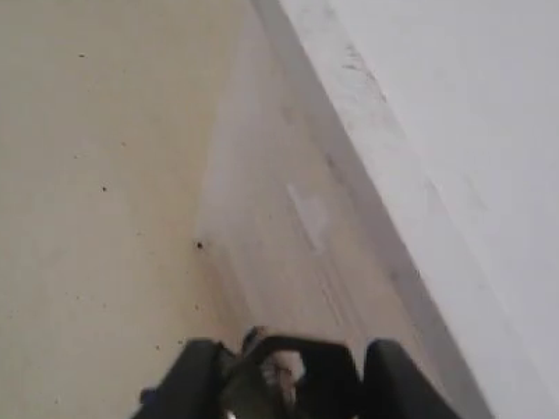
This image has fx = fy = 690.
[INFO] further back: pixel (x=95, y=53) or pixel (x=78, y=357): Pixel (x=95, y=53).
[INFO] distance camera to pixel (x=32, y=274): 0.41 m.
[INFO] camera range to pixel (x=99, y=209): 0.44 m.
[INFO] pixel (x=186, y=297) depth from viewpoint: 0.43 m.
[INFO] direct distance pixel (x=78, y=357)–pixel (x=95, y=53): 0.23 m.
